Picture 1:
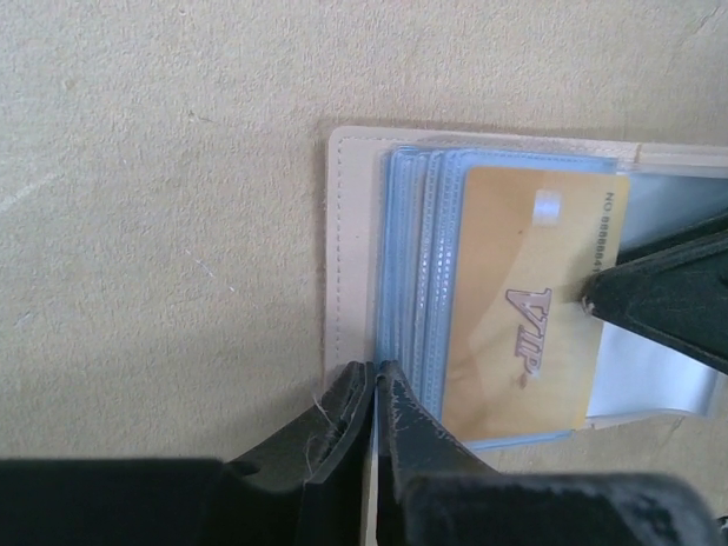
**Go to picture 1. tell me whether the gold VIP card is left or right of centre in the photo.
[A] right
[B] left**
A

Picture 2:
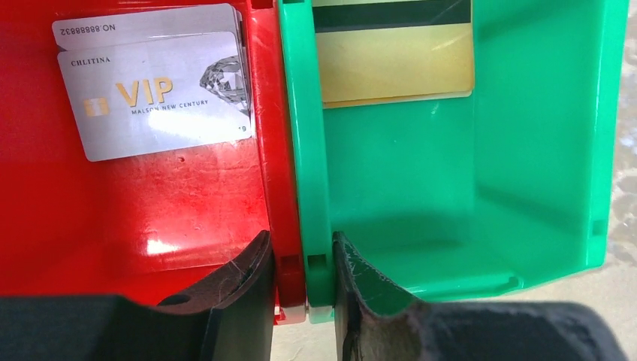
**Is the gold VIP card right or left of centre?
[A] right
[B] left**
B

